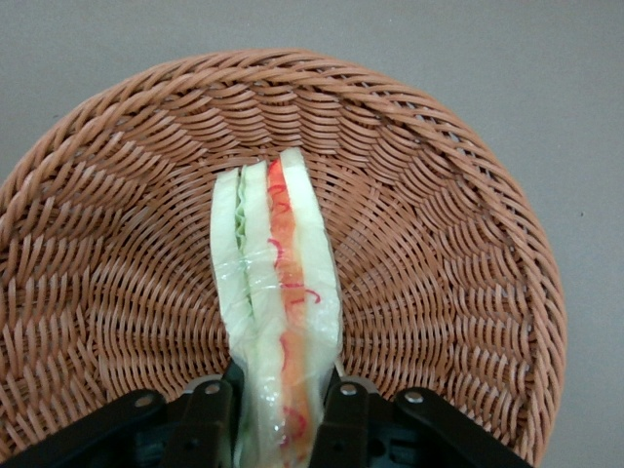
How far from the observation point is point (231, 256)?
6.12 inches

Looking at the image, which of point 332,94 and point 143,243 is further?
point 143,243

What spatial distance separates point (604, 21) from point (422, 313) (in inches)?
7.90

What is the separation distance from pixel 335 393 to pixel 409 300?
0.12m

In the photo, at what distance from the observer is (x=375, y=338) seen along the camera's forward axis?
0.23 m

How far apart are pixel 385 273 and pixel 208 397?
132 millimetres

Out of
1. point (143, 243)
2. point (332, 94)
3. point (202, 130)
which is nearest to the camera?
point (332, 94)

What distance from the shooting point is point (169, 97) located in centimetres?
17.1

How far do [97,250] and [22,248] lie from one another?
36 mm

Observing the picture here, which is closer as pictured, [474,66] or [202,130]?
[202,130]

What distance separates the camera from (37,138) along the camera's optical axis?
0.728 ft

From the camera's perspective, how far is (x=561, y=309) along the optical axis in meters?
0.18

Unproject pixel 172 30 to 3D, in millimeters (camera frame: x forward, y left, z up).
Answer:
(217, 82, 120)

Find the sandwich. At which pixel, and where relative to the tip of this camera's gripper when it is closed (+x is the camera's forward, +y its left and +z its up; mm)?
(278, 282), offset (-14, 2, 35)

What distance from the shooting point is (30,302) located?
0.19 meters

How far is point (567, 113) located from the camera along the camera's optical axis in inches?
8.92

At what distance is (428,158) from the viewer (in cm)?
18.1

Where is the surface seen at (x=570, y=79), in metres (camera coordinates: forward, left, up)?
(0.224, -0.153, 0.095)
